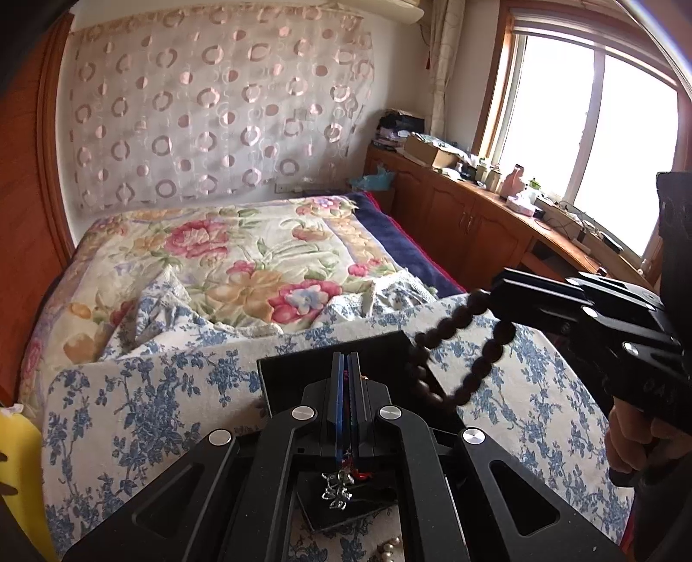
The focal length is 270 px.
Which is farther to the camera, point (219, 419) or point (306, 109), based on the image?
point (306, 109)

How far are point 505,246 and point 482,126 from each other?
998 millimetres

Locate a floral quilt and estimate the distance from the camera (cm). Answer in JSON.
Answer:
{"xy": [241, 259], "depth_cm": 83.7}

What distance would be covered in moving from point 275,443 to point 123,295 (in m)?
0.849

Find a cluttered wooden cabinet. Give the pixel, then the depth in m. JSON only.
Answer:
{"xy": [475, 207], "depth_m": 1.285}

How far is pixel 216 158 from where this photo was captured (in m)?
1.514

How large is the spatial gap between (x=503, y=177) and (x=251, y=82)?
68.59 inches

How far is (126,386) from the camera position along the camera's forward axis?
182 mm

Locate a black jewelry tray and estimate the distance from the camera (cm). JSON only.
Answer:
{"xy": [294, 375], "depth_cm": 20.1}

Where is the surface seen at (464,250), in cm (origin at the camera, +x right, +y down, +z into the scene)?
(68.4, -25.2, 141.7)

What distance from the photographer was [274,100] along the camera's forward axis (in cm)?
142.5

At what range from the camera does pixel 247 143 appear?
1554 mm

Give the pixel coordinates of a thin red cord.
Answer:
(361,476)

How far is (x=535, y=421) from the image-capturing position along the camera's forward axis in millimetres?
227

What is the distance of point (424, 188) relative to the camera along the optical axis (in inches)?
62.20

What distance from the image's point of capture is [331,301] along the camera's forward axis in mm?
694

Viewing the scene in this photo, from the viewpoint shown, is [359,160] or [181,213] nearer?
[181,213]

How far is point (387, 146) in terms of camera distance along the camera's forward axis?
1867mm

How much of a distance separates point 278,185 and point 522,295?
205.2cm

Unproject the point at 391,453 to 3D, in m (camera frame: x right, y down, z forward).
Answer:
(0.013, 0.046, 0.066)

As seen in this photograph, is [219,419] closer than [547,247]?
Yes
